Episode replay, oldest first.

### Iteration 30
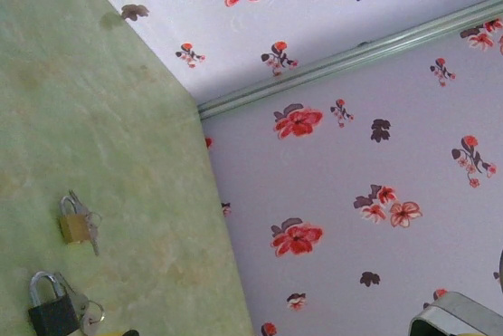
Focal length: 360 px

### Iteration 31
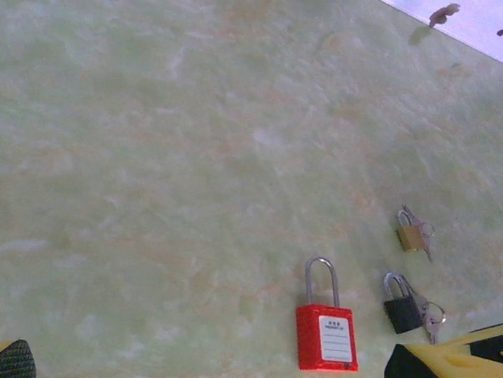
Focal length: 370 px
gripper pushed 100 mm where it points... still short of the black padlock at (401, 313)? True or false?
True.
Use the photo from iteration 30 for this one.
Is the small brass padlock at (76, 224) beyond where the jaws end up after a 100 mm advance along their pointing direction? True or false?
True.
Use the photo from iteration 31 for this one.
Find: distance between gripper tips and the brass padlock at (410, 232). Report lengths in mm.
Approximately 332 mm.
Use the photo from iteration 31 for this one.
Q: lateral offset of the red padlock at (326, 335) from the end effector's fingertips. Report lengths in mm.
Right by 82 mm.
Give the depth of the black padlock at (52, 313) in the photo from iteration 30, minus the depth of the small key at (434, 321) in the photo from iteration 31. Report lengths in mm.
-86 mm.
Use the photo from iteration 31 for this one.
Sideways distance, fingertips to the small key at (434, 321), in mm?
Right by 206 mm.
